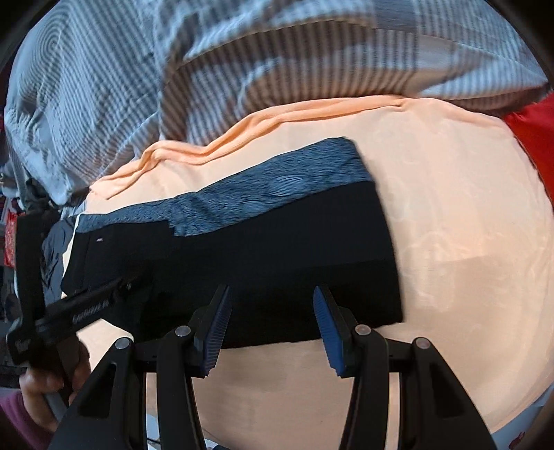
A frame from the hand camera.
**Question:** The rumpled blue-and-white striped blanket at 139,75 further away than the peach-orange sheet at 449,214? Answer yes or no.
**Answer:** Yes

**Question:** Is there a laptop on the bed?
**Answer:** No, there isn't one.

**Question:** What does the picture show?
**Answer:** A dark garment with a blue band lies on a peach-orange sheet beside a rumpled striped blanket, with black gripper parts in front and a hand at the lower left.

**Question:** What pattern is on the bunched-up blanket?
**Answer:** Striped

**Question:** Can you tell how far the spot at 372,363 is from the camera? A rough figure will do.
**Answer:** 6 centimeters

